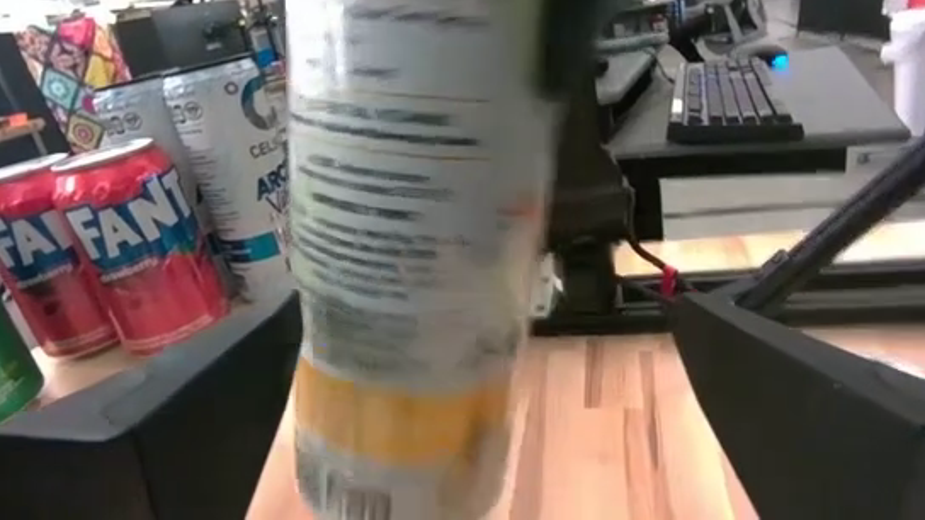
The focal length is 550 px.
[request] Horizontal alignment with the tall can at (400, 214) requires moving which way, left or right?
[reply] left
